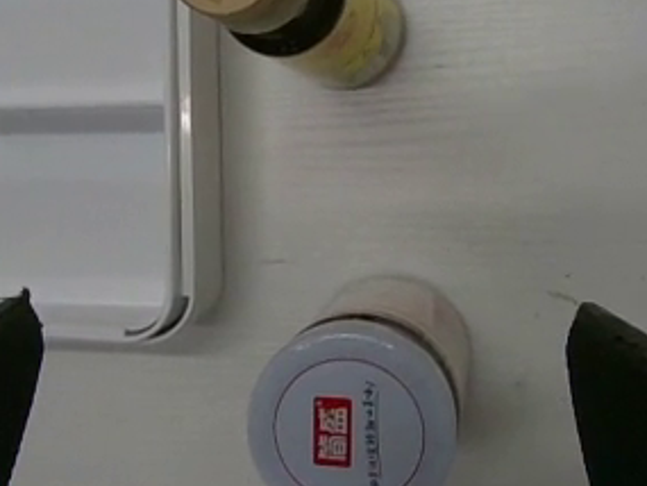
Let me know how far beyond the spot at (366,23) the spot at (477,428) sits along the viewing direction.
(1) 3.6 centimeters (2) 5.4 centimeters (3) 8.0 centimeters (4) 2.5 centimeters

(3)

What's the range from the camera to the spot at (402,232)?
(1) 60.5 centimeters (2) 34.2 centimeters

(2)

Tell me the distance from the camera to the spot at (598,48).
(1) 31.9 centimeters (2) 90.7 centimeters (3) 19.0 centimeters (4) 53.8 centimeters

(1)

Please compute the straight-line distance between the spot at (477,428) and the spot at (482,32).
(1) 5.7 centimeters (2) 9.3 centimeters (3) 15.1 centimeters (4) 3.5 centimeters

(3)

